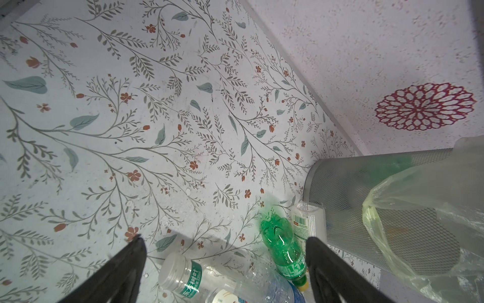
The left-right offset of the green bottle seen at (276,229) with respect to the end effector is 9.4 cm right.
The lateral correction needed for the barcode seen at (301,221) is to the right.
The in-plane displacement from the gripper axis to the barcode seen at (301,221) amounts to 16.1 cm right and 20.1 cm down.
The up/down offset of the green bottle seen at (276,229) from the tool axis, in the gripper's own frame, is 18.0 cm down.
